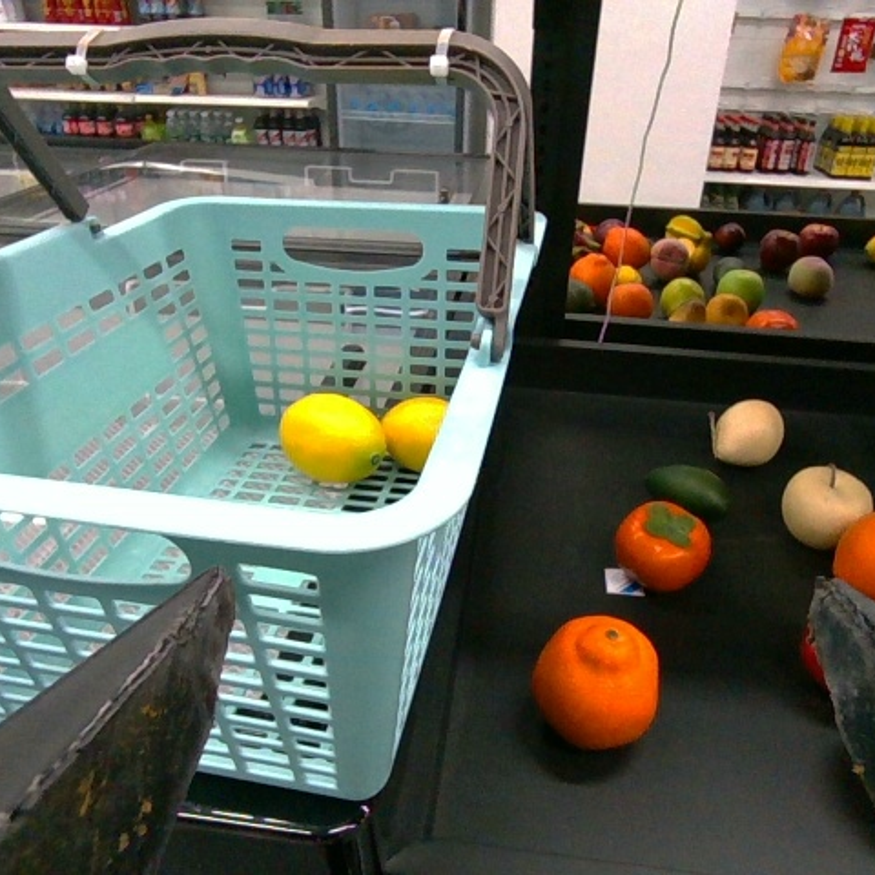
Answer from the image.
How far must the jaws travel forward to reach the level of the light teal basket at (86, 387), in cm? 31.8
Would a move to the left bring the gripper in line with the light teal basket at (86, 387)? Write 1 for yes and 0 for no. 1
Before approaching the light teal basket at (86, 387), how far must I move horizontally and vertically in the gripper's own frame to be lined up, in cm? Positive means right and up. [-23.2, -11.9]
